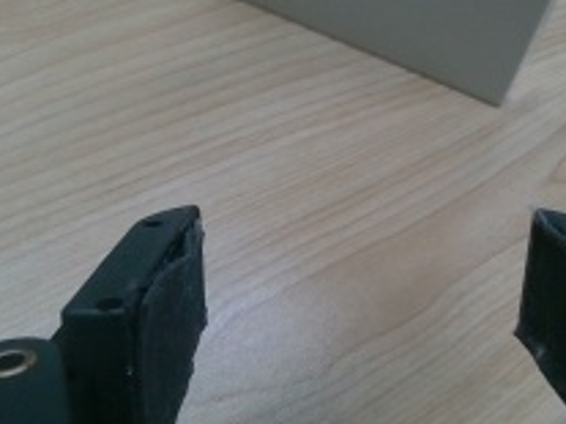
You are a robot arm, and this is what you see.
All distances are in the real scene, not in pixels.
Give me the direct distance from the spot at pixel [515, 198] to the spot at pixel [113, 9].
~14.8 centimeters.
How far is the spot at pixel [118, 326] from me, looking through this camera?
~7.0 centimeters.
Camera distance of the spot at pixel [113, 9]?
~20.9 centimeters.
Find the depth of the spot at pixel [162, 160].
~16.6 centimeters.
